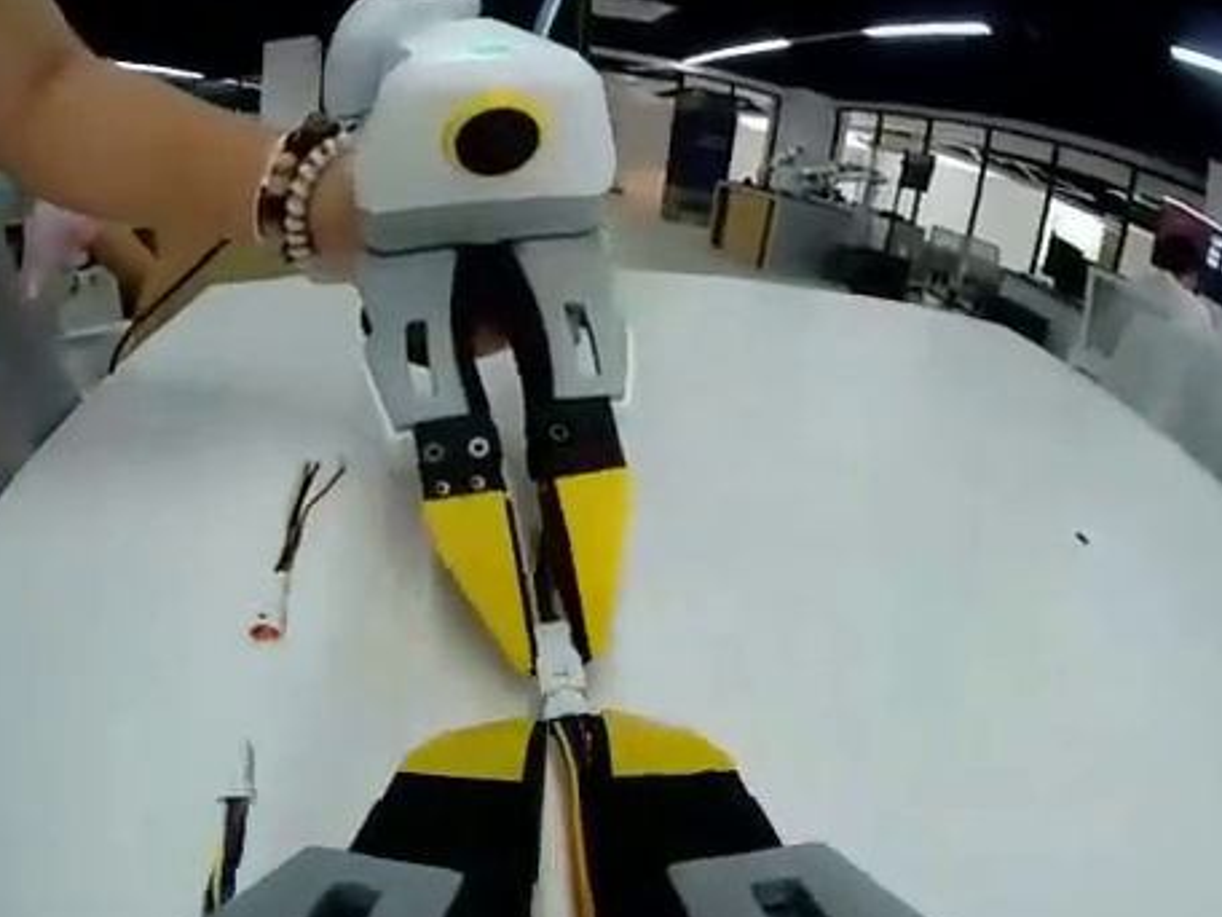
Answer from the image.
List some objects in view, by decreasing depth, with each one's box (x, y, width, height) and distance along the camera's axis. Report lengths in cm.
1. gray mesh chair: [916, 225, 51, 62], 370.1 cm
2. beaded bracelet: [255, 115, 91, 153], 18.8 cm
3. cable with connector: [249, 458, 97, 186], 15.6 cm
4. cable with connector: [201, 740, 56, 177], 10.6 cm

